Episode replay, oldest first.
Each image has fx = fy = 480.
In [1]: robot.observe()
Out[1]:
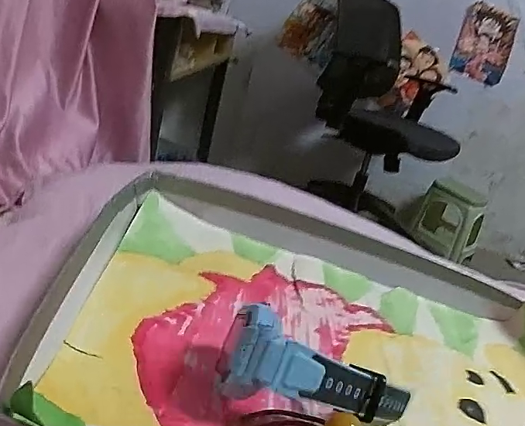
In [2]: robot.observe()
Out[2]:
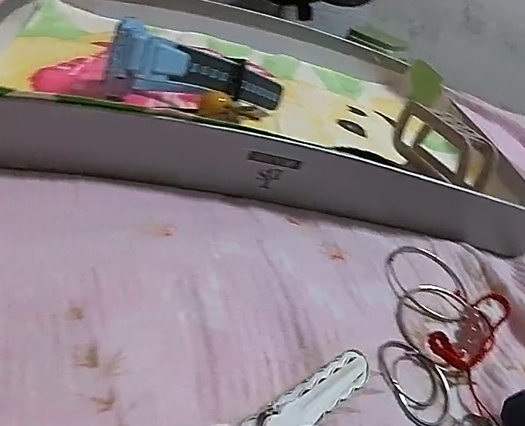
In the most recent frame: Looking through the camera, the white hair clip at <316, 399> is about 4.9 inches away.
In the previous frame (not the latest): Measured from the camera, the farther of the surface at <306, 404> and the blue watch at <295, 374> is the surface at <306, 404>.
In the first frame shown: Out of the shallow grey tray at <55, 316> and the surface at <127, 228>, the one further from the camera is the surface at <127, 228>.
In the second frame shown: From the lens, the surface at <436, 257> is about 9.0 inches away.
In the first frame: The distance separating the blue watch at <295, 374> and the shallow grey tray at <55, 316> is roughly 4.4 inches.
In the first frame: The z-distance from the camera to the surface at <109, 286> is 10.2 inches.
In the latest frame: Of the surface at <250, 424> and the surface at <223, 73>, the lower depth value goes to the surface at <250, 424>.
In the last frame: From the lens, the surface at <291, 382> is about 5.3 inches away.
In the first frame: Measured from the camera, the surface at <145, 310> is 10.0 inches away.
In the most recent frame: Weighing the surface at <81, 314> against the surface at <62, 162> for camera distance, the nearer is the surface at <81, 314>.
